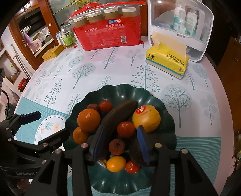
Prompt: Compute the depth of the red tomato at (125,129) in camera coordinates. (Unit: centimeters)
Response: 15.6

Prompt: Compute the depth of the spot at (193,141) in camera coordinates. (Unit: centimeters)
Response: 15.3

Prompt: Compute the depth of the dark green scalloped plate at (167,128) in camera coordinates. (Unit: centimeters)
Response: 16.1

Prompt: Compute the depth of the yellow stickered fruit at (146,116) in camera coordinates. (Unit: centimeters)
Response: 14.5

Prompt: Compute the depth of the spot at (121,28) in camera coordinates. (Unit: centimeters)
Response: 27.1

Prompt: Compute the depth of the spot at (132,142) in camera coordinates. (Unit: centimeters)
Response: 13.7

